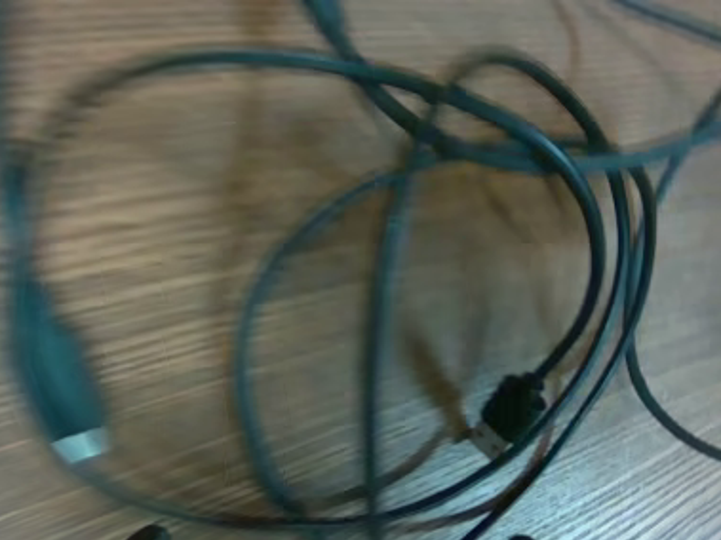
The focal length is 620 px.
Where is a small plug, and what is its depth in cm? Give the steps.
Location: (516, 405)
Edge pixels: (478, 448), (537, 378)
Span in pixels = √((537 - 478)² + (448 - 378)²) = 92 px
True span ≈ 3.1 cm
Depth = focal length · true span / span in pixels = 620 · 3.1 / 92 = 20.9 cm
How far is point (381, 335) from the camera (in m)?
0.182
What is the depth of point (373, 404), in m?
0.182
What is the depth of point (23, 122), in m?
0.130
